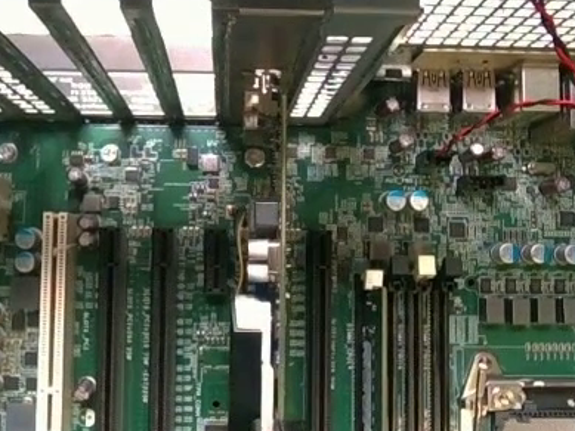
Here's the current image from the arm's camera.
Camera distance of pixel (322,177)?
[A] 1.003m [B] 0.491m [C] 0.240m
[C] 0.240m
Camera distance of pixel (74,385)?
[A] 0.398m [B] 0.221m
[B] 0.221m
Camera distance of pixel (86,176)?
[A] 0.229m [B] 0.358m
[A] 0.229m
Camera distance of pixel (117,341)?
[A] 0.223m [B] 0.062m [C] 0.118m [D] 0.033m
[A] 0.223m
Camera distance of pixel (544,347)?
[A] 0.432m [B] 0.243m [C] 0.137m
[B] 0.243m
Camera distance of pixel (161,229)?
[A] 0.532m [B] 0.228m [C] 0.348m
[B] 0.228m
